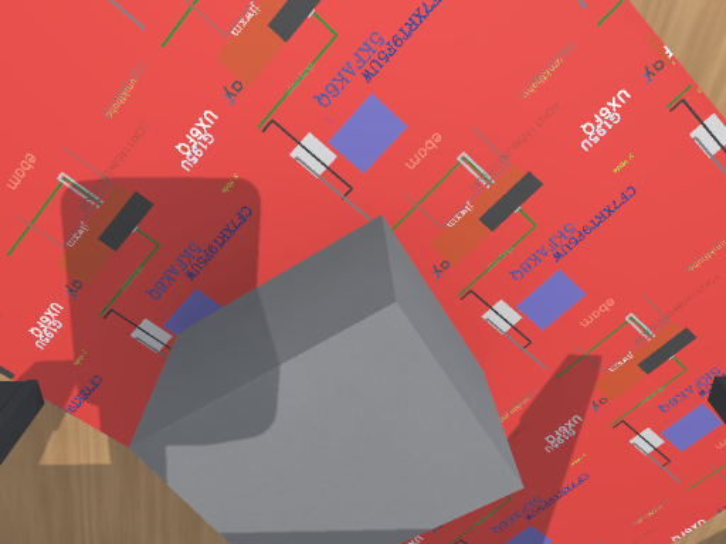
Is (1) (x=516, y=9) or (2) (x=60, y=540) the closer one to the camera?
(1) (x=516, y=9)

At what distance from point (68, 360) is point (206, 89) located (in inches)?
2.57

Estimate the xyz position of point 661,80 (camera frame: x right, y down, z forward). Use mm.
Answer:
(52, -34, 109)

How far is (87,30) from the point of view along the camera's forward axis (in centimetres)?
10.2

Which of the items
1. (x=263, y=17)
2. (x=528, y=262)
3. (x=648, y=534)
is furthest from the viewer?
(x=648, y=534)

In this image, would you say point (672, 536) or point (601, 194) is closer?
point (601, 194)

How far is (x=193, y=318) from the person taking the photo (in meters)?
0.127

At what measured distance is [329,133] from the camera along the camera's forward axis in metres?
0.111

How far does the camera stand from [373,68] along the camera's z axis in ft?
0.348

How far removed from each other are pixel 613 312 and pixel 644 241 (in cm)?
1.6

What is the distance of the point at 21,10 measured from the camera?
100 millimetres

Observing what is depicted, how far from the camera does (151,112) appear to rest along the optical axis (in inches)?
4.26

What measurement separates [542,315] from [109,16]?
0.098 meters

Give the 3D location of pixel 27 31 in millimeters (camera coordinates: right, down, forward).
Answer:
(-55, -39, 102)

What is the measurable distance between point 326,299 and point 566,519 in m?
0.099

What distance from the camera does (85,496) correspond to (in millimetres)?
161

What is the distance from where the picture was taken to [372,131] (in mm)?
111

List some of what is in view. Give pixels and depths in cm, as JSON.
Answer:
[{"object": "book", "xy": [419, 129], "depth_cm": 11.1}, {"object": "block", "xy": [328, 407], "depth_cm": 9.6}]
